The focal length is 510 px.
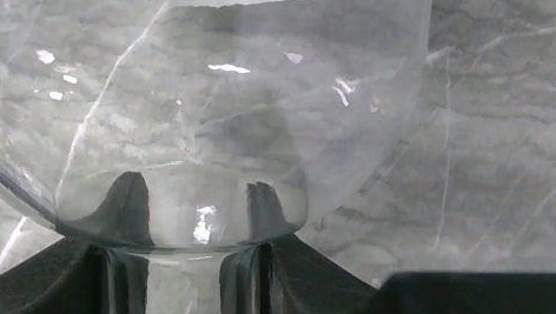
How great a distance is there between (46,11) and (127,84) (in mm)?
37

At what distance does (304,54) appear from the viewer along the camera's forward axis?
162 mm

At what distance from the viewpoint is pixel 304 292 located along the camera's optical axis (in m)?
0.078

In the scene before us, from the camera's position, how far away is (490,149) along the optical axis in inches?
7.01

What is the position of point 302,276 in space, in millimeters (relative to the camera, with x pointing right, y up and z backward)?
(4, -20, -86)

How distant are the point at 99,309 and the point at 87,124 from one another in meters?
0.098

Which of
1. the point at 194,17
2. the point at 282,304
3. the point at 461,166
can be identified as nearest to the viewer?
the point at 282,304

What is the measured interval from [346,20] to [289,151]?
46 mm

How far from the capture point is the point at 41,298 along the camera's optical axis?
0.070m

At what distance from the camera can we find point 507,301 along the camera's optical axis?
0.119ft

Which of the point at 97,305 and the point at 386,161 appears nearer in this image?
the point at 97,305

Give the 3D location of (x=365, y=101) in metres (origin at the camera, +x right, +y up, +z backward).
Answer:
(0.028, 0.018, -0.169)

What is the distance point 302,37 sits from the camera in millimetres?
159

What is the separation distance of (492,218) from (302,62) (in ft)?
0.280

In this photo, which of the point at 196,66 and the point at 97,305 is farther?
the point at 196,66

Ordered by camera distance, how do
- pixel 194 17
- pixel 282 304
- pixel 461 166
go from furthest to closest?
pixel 461 166 > pixel 194 17 > pixel 282 304

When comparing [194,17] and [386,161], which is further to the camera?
[386,161]

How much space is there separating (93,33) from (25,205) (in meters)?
0.077

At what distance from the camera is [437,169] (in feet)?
0.593

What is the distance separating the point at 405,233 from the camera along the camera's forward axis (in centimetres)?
18.8

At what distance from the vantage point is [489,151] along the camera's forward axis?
17.8 cm

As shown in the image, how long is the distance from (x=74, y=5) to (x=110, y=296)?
0.105 metres

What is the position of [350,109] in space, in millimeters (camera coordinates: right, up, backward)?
(23, 15, -170)
